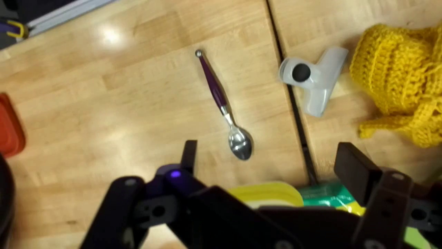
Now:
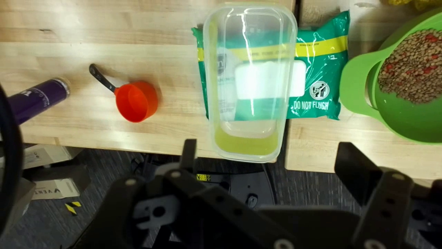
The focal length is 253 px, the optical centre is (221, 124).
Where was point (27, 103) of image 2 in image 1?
out of view
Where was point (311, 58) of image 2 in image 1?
hidden
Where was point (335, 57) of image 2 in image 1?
hidden
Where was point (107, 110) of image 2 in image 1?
out of view
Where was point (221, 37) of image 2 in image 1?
hidden
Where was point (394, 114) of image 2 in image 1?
out of view
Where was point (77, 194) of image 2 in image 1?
out of view
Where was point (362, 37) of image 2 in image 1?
hidden
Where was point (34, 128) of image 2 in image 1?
out of view
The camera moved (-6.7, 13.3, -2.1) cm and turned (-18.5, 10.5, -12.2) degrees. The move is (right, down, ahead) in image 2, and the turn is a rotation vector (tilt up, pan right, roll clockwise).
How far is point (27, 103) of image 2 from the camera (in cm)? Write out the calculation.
Match in image 1: out of view, so can't triangulate
Depth by eye ≈ 42.9 cm
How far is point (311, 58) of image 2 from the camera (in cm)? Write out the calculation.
Match in image 1: hidden, so can't triangulate
Depth by eye ≈ 38.1 cm
